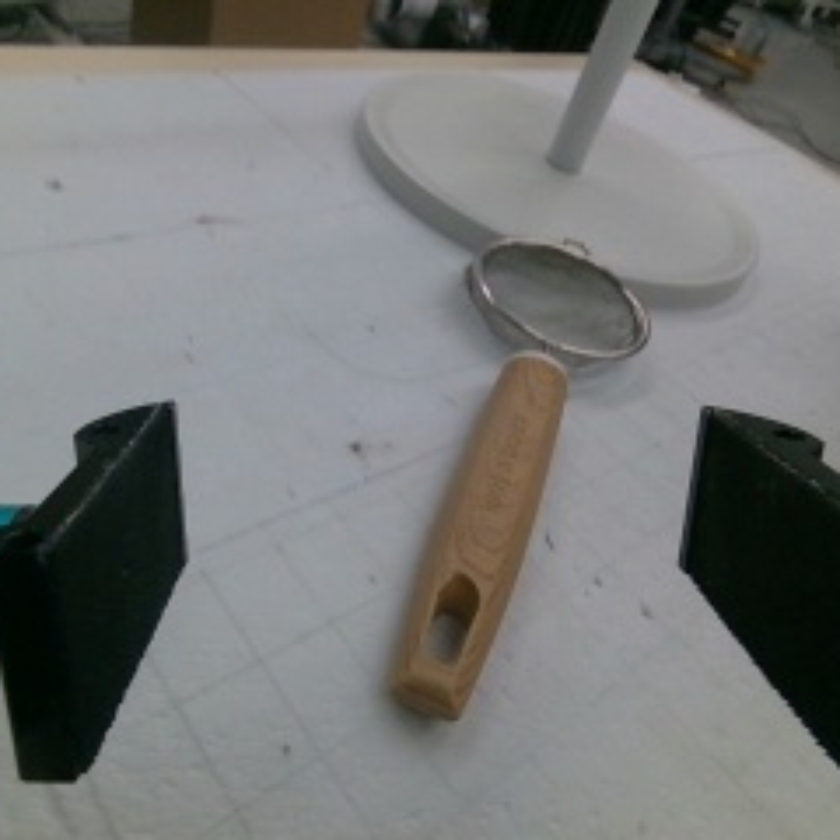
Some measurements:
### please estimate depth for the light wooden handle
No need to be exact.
about 19 cm

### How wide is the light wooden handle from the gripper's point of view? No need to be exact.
about 2 cm

